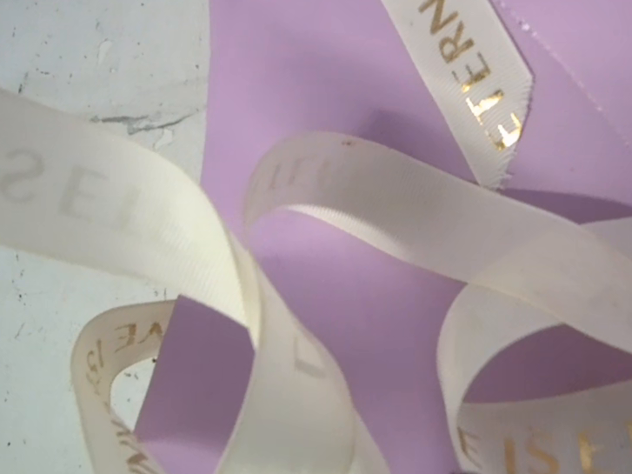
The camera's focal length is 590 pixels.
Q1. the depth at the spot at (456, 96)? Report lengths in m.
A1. 0.137 m

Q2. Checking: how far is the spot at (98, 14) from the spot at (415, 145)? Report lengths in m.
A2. 0.188 m

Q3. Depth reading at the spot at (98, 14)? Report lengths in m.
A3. 0.270 m

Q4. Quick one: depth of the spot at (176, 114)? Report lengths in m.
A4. 0.241 m

